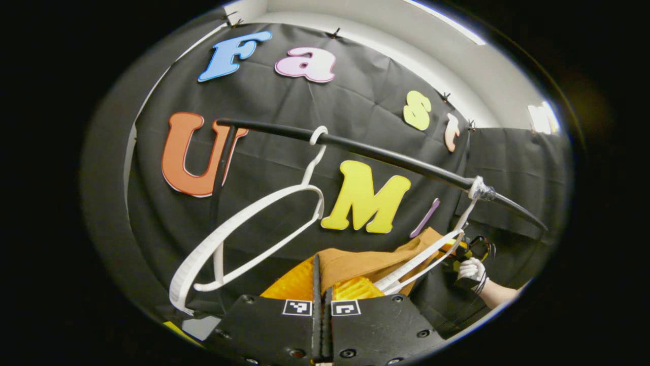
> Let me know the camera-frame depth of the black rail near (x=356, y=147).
0.173 m
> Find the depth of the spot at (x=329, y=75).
0.442 m
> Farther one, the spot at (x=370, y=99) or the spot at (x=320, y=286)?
The spot at (x=370, y=99)
